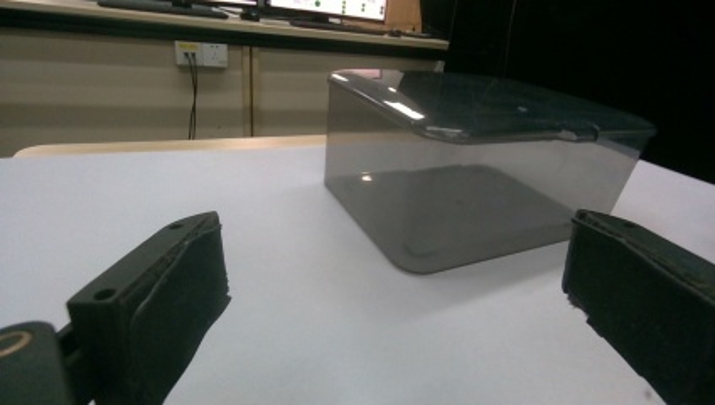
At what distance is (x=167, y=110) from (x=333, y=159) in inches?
48.75

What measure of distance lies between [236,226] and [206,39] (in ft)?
3.83

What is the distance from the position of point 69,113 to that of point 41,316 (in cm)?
133.2

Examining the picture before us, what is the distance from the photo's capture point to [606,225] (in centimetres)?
8.0

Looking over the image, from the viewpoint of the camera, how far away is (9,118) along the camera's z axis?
3.717 feet

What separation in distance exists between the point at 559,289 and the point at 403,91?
0.18m

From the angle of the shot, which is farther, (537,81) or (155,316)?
(537,81)

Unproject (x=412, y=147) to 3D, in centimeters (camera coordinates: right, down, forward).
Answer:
(3.2, -3.3, 21.8)

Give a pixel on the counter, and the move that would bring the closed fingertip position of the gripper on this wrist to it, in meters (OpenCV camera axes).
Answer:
[169, 194], offset (-0.168, -0.014, 0.193)

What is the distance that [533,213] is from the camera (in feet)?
0.88

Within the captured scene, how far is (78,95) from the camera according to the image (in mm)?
1186

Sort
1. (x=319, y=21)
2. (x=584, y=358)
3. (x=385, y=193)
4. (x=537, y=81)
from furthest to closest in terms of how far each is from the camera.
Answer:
(x=319, y=21)
(x=537, y=81)
(x=385, y=193)
(x=584, y=358)

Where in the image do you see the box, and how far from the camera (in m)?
(471,169), 0.218 m

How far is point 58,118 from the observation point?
3.903 ft

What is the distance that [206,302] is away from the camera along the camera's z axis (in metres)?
0.08

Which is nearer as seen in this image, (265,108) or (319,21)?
(265,108)

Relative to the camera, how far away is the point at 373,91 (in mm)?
265

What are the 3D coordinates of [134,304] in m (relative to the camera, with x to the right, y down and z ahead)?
(-0.036, 0.016, 0.058)

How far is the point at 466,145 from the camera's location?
20.7 centimetres
